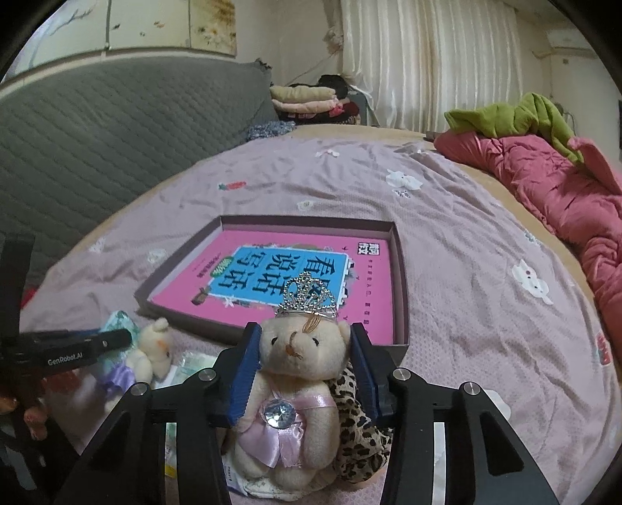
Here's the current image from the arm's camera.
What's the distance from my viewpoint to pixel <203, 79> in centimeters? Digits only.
82.0

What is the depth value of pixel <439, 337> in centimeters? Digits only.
20.8

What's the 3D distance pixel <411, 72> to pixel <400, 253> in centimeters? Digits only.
270.8

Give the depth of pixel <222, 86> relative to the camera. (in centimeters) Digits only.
96.5

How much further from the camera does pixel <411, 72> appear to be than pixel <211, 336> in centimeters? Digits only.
152.2

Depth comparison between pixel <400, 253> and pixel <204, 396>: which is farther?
pixel <400, 253>

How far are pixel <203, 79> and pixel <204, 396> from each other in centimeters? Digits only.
130.5

